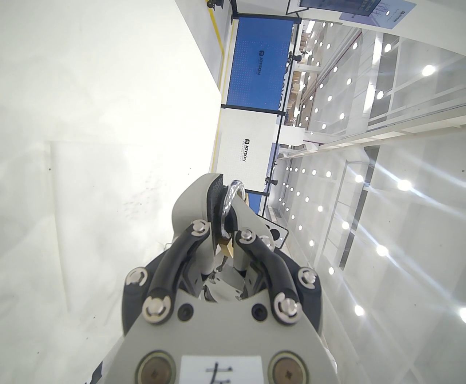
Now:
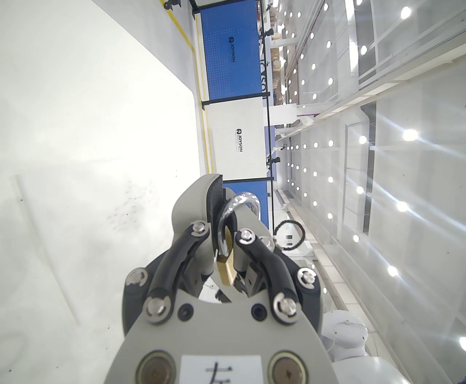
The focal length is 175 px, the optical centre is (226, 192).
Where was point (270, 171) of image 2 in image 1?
[267, 187]
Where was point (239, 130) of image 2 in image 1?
[247, 140]
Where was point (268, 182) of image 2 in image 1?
[262, 196]
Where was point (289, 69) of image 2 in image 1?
[306, 94]
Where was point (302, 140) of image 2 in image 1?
[302, 165]
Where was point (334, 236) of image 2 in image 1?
[311, 263]
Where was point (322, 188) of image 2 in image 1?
[310, 214]
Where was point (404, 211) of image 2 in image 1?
[382, 255]
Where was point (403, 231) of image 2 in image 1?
[378, 274]
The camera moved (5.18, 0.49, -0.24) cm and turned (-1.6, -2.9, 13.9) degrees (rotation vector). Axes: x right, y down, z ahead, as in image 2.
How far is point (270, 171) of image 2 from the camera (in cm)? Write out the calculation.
Same point in image 1: (267, 187)
Lens distortion: small
Corrected for the turn = (267, 187) rotated by (1.6, 2.9, -13.9) degrees = (273, 171)
Shift in x = 273 - 270 = 3 px, too small to triangulate
Estimated depth ≈ 311.6 cm
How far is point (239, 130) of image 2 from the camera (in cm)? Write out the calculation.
Same point in image 1: (247, 140)
Lens distortion: small
Corrected for the turn = (247, 140) rotated by (1.6, 2.9, -13.9) degrees = (242, 130)
Shift in x = 242 - 239 = 3 px, too small to triangulate
Estimated depth ≈ 300.5 cm
